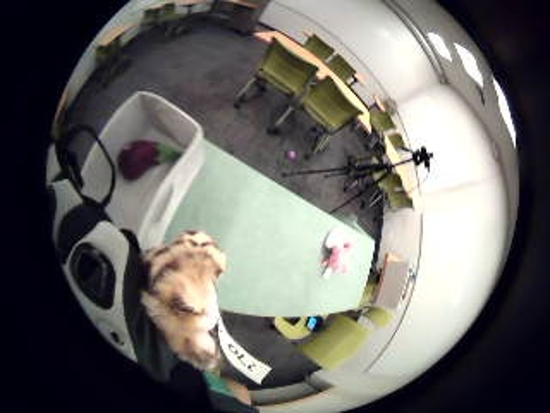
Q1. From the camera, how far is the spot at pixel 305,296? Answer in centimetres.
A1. It's 41.9 centimetres away.

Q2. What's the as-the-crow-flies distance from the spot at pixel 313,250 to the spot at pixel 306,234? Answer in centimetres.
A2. Around 7.0 centimetres.

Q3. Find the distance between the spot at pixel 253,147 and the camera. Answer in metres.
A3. Depth: 1.221 metres.

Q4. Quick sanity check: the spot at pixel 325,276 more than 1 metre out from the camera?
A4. No

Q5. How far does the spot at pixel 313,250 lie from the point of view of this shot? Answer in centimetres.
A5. 46.7 centimetres, roughly.

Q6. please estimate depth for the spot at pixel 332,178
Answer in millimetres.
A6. It's roughly 1574 millimetres from the lens.

